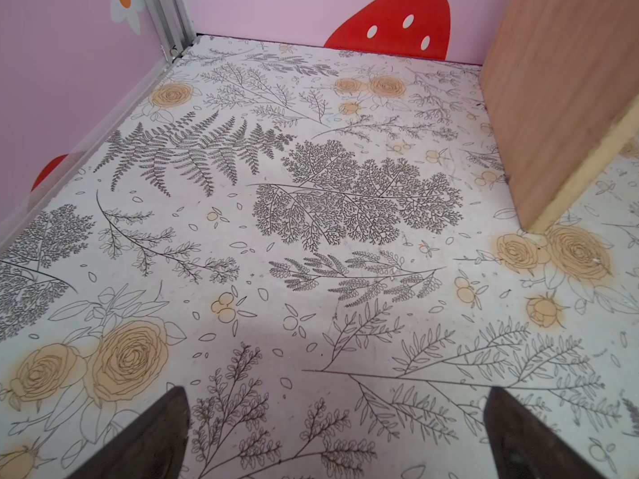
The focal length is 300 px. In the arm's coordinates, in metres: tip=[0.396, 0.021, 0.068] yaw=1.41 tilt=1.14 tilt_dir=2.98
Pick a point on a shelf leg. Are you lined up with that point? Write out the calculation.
Shelf leg: pixel (573, 88)
Where the gripper would land if lowered vertically: (340, 427)
Offset right in the image ≈ 0.138 m
Offset up in the image ≈ 0.151 m
Image right, in the arm's axes = (cos(yaw), sin(yaw)) = (cos(1.41), sin(1.41)) = (0.160, 0.987)
Image up, in the arm's axes = (-sin(yaw), cos(yaw)) = (-0.987, 0.160)
Move = offset right * image right + offset up * image up = 0.138 * (0.160, 0.987) + 0.151 * (-0.987, 0.160) = (-0.127, 0.160) m
Target = tip + move = (0.396, 0.021) + (-0.127, 0.160) = (0.269, 0.181) m
Distance to move = sqrt((-0.127)^2 + 0.160^2) = 0.204 m
Lined up (within 0.02 m)? 0.204 >= 0.02, so no
